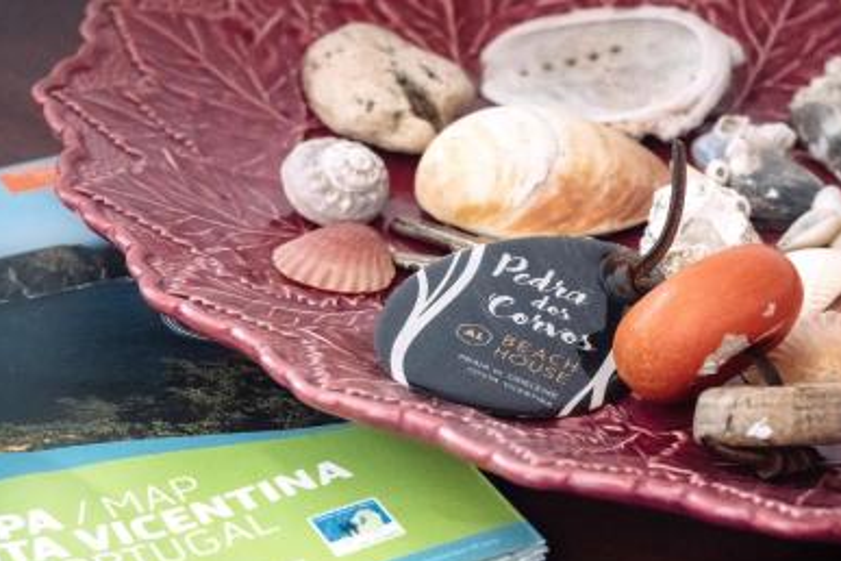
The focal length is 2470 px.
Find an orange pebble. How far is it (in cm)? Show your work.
Location: (707, 322)
Opposite edges: (620, 377), (794, 268)
Size in pixels = √((794 - 620)² + (377 - 268)²) = 205 px
True size ≈ 4.5 cm
Distance from the camera = focal length × true size / size in pixels = 2470 × 4.5 / 205 = 54.2 cm
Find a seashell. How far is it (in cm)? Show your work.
Location: (535, 175)
Opposite edges: (416, 170), (666, 179)
Size in pixels = √((666 - 416)² + (179 - 170)²) = 250 px
True size ≈ 6.4 cm
Distance from the camera = focal length × true size / size in pixels = 2470 × 6.4 / 250 = 63.2 cm
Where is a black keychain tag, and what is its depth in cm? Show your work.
Location: (520, 320)
Opposite edges: (383, 368), (674, 235)
Size in pixels = √((674 - 383)² + (368 - 235)²) = 320 px
True size ≈ 7.3 cm
Distance from the camera = focal length × true size / size in pixels = 2470 × 7.3 / 320 = 56.3 cm
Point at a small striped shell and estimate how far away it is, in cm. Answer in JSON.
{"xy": [835, 351], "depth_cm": 56.4}
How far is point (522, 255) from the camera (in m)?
0.576
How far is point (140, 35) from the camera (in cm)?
69.8
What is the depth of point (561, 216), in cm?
63.1
